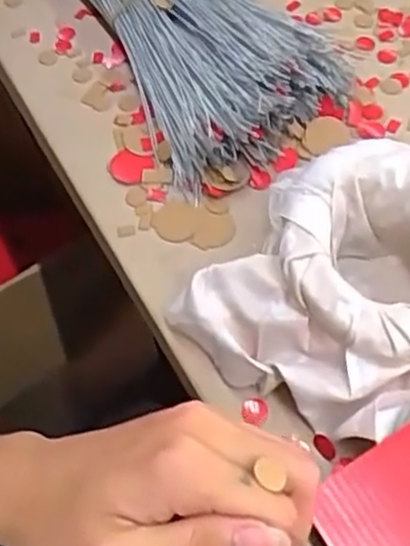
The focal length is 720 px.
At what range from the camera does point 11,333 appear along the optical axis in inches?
32.30

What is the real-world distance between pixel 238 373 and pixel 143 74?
224mm

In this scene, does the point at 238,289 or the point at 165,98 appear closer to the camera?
the point at 238,289

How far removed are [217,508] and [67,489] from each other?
2.22 inches

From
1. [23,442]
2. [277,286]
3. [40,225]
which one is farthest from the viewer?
[40,225]

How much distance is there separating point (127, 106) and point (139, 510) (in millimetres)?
300

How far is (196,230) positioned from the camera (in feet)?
1.426

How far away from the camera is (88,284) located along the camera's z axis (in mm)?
1050

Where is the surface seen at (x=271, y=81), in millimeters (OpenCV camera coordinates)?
(42, -121, 443)

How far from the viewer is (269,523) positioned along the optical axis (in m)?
0.266

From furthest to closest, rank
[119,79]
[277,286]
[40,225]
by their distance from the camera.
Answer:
[40,225] > [119,79] > [277,286]

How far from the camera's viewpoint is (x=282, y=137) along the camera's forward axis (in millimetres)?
456

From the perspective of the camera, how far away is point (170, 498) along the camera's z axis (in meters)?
0.264

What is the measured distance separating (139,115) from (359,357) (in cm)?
23.4

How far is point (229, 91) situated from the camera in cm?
45.0

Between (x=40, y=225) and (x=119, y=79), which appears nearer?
(x=119, y=79)

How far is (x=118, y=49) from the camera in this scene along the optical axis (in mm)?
514

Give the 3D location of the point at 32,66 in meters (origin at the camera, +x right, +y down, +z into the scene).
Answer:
(-0.127, -0.153, 0.520)

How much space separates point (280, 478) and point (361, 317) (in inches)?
3.55

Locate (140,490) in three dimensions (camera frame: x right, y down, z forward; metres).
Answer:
(-0.022, 0.076, 0.262)

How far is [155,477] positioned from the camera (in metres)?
0.264

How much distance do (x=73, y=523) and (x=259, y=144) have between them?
0.849ft
